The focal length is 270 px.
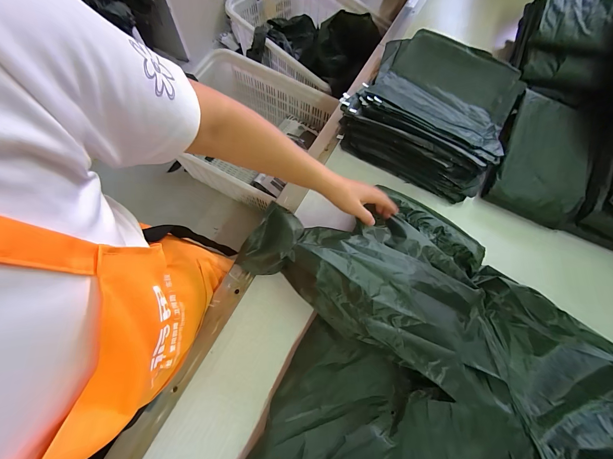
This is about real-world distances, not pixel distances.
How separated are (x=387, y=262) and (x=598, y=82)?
66.7 cm

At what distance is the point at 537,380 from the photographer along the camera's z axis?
47.4 cm

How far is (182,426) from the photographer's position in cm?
42.1

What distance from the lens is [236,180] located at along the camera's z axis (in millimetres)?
1041

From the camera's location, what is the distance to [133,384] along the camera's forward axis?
0.216 m

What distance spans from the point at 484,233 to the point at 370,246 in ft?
1.058

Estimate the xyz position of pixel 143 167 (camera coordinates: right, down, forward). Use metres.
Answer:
(-0.877, -0.336, 1.453)

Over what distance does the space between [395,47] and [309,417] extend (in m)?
0.839

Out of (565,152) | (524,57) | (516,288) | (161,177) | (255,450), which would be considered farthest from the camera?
(161,177)

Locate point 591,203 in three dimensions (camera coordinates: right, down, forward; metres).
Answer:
(0.570, -0.052, 0.539)

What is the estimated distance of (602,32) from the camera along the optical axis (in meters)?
0.603

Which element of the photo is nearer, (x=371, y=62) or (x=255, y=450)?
(x=255, y=450)

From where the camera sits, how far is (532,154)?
1.927 ft

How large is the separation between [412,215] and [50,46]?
0.518 m

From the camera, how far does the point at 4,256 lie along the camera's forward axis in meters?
0.139

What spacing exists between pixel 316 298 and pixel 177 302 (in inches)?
8.07

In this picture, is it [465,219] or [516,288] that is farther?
[465,219]

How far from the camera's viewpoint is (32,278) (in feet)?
0.505

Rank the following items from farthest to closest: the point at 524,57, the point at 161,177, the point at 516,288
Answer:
1. the point at 161,177
2. the point at 524,57
3. the point at 516,288

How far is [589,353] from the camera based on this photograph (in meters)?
0.470

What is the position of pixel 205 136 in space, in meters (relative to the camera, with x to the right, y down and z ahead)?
(-0.122, -0.113, 0.329)

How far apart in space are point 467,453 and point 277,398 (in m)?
0.315

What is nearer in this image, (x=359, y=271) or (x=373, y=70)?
(x=359, y=271)
